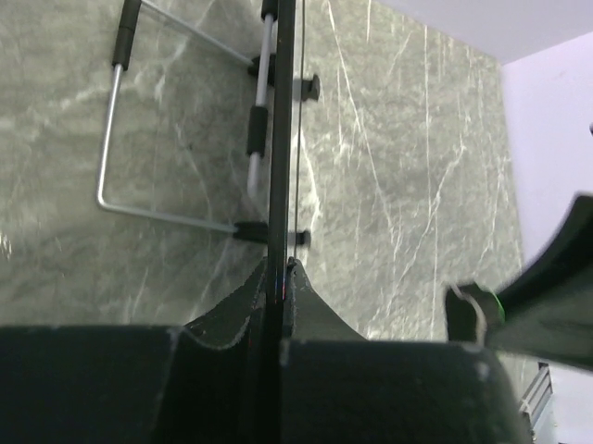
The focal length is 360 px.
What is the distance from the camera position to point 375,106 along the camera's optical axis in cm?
45.6

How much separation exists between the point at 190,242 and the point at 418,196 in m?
0.347

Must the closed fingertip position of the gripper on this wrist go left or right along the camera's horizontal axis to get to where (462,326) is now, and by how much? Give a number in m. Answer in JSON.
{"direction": "right", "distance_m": 0.111}

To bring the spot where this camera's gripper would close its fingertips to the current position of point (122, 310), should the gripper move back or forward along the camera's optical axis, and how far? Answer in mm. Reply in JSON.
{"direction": "forward", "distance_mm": 90}

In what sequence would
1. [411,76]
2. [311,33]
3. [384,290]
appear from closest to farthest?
[311,33], [384,290], [411,76]

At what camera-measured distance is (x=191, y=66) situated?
287 millimetres

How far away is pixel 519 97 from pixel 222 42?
772 mm

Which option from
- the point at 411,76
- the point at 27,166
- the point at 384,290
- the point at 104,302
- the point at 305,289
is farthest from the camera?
the point at 411,76

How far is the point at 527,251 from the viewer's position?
822mm

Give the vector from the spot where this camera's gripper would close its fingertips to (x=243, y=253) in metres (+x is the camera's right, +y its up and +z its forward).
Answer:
(-0.038, -0.007, 0.157)

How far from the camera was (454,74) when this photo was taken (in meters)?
0.624

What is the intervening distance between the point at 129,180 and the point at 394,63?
1.305 ft

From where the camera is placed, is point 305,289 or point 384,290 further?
point 384,290

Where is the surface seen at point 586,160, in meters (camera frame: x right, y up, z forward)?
(0.603, 0.132, 0.741)

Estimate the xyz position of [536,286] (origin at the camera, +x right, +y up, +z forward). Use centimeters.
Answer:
(15.7, -4.0, 23.4)

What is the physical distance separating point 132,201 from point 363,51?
344mm

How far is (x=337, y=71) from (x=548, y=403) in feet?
2.924

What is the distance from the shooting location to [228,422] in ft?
0.192

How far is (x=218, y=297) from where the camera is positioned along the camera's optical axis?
0.288m

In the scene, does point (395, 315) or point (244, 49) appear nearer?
point (244, 49)

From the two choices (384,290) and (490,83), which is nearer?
(384,290)

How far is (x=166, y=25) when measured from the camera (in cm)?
27.5

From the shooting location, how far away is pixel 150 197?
25.8cm

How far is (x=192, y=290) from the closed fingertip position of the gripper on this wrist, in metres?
0.147

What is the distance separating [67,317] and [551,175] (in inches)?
36.21

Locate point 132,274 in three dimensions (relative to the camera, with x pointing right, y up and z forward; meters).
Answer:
(-0.110, -0.034, 0.246)

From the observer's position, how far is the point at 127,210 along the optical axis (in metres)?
0.247
